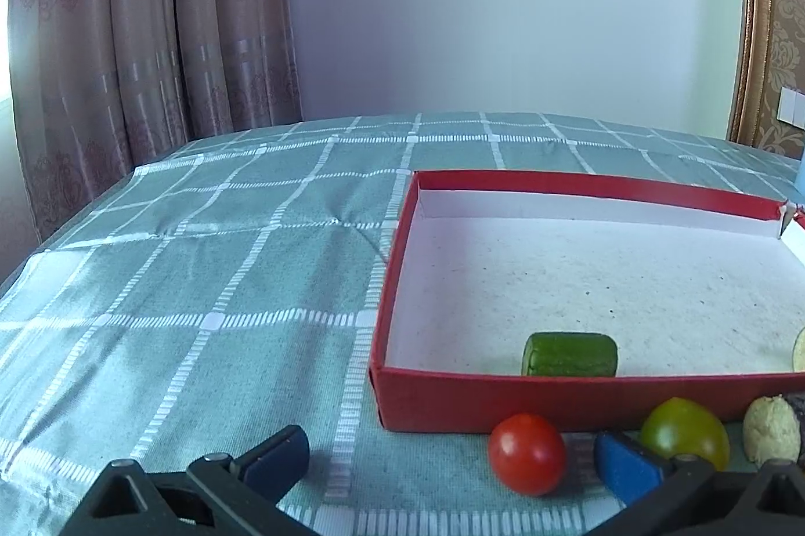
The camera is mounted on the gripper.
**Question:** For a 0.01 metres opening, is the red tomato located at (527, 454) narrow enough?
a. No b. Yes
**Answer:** a.

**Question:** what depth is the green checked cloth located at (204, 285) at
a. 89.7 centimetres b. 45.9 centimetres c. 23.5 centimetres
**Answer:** c.

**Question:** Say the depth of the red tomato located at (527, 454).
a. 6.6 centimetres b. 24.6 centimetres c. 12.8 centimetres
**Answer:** c.

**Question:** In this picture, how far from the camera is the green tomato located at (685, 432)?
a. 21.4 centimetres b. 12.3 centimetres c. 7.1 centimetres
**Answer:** b.

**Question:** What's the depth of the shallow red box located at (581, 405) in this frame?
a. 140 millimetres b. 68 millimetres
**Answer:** a.

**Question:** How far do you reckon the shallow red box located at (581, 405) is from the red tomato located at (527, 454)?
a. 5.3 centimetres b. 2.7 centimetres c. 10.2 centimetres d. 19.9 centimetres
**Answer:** b.

